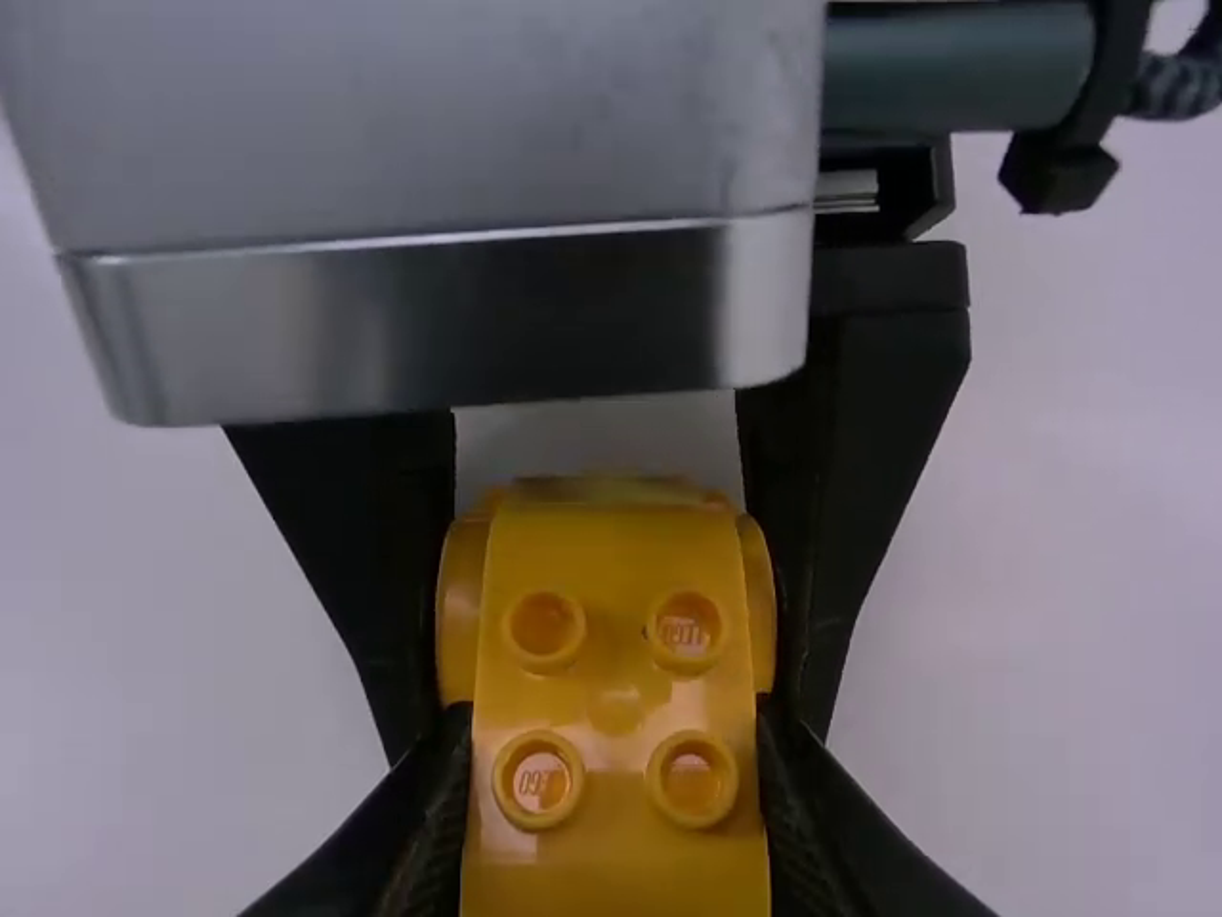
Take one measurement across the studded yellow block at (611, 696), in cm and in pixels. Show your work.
Actual span ≈ 4.0 cm
Endpoints: (443, 696), (757, 696)
Apparent span = 757 - 443 = 314 px
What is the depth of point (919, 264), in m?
0.089
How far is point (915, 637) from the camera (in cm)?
14.9
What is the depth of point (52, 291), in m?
0.200
